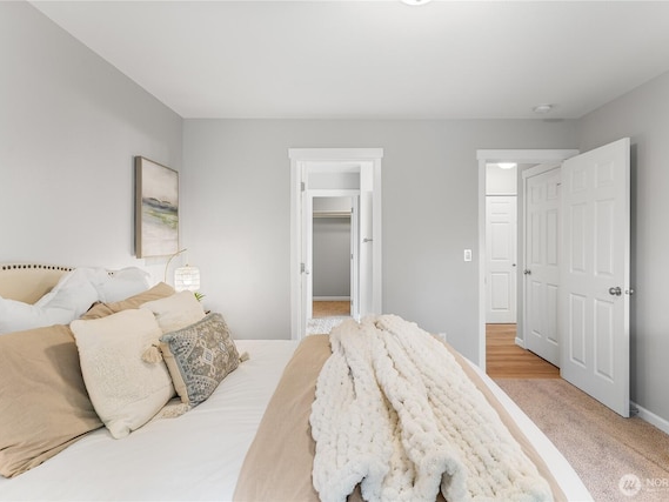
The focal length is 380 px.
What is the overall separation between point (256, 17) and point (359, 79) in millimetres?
914

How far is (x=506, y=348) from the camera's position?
15.0ft

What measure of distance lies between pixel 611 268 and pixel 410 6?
2392 mm

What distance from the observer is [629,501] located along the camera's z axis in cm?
183

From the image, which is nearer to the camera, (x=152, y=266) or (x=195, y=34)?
(x=195, y=34)

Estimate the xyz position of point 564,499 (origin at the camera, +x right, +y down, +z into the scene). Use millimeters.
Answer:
(571, 614, 921)

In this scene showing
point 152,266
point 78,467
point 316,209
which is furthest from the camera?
point 316,209

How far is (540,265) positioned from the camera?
417 centimetres

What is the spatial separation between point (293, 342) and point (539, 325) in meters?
3.10

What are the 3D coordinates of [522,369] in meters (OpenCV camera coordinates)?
(1.91, 1.21, 3.80)

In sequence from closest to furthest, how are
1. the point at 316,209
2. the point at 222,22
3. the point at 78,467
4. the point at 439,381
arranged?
the point at 78,467 < the point at 439,381 < the point at 222,22 < the point at 316,209

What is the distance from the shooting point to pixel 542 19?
1924mm

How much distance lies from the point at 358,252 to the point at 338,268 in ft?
7.48

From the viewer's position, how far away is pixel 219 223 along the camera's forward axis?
3639 mm

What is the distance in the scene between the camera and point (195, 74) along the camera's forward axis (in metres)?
2.66

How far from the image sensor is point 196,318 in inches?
76.4

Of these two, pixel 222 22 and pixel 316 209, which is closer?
pixel 222 22

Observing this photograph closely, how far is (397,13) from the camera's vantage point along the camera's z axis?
1.89 meters

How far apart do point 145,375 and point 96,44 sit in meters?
1.97

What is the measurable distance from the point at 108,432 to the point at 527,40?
2.72m

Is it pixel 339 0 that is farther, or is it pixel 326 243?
pixel 326 243

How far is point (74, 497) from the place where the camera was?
3.31 feet

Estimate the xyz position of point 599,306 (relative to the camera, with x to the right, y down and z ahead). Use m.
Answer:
(2.12, 0.44, 2.96)
